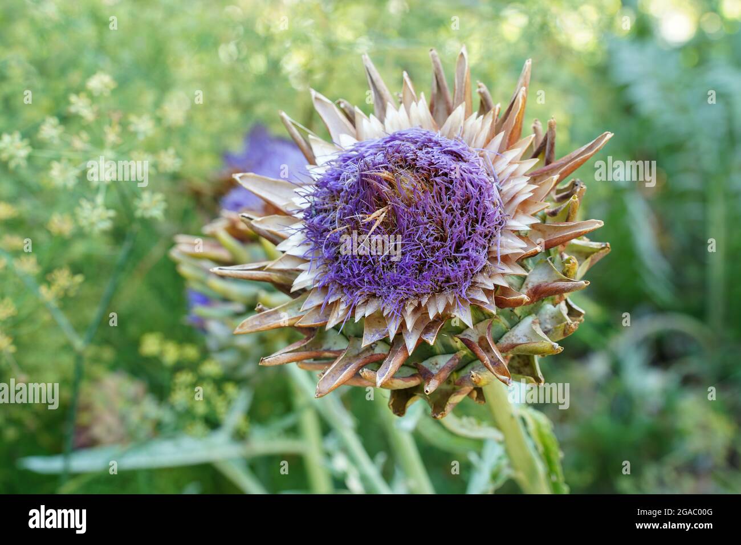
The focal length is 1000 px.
width of the purple floret @ (415, 214)? roughly 2.6 inches
Set the gripper width for the spiky flower crown @ (423, 243): how wide is it? Just about 5.5 inches.
If I drew a straight line from the purple floret @ (415, 214) to the spiky flower crown @ (423, 243), how long would it be? Estimated: 0.4 inches.
